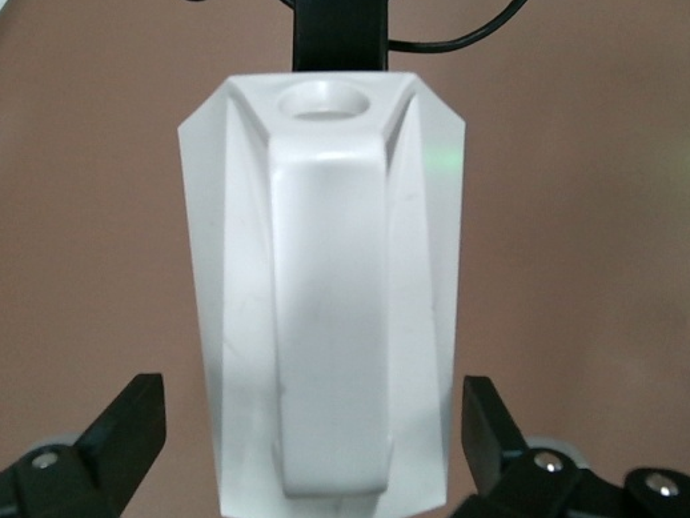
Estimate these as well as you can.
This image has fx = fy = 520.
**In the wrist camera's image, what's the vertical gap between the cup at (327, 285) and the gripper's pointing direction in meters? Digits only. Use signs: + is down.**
-0.051

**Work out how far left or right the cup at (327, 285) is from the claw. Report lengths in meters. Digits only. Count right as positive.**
0.006

